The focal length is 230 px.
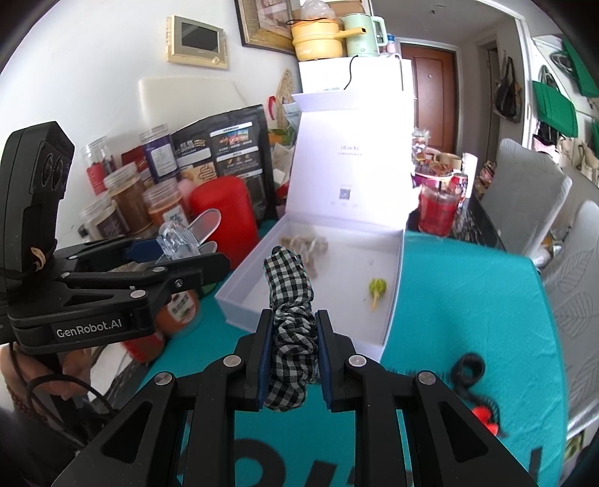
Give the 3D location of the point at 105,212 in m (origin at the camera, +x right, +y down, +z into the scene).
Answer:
(-0.264, -0.061, 0.238)

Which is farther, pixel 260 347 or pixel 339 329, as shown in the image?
pixel 339 329

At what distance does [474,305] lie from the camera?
26.6cm

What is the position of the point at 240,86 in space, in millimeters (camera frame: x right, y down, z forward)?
(-180, -566, 607)

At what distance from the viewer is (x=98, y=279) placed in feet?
0.265

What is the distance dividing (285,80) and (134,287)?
73.7 cm

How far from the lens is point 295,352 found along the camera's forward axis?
9.5cm

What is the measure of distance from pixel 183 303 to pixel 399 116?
18.58 inches

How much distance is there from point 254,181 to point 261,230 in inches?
4.35

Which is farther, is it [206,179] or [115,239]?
[206,179]

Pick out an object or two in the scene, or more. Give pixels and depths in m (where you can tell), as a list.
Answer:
- teal mat (468,300): 0.276 m
- black ring (468,369)
- black-and-white checked scrunchie (290,300): 0.122 m

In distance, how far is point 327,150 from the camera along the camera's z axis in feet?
1.290

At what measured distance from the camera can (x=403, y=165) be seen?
0.337m

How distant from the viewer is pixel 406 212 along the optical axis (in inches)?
13.46

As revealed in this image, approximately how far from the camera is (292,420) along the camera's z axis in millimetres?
205

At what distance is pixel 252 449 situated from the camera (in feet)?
0.588

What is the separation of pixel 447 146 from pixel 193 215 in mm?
4031

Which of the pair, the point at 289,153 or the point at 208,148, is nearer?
the point at 208,148
